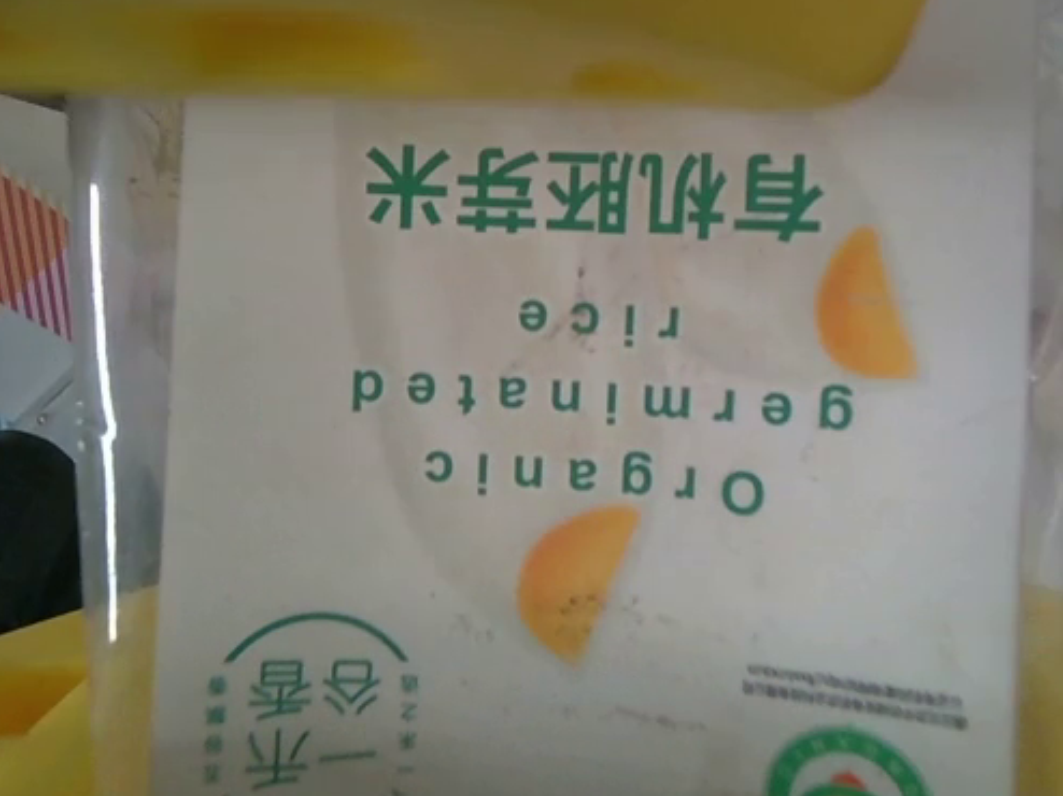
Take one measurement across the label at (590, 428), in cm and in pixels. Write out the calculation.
Physical size ≈ 5.9 cm
Edges: (173, 428), (1025, 428)
Apparent size = 1025 − 173 = 852 px
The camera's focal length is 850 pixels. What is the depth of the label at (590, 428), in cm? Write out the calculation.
Distance from the camera = focal length × physical size ÷ apparent size = 850 × 5.9 ÷ 852 = 5.9 cm
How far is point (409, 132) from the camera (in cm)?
6.0
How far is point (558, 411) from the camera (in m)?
0.058
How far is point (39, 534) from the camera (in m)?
0.402
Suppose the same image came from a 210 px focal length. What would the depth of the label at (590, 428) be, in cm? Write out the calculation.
Distance from the camera = focal length × physical size ÷ apparent size = 210 × 5.9 ÷ 852 = 1.5 cm
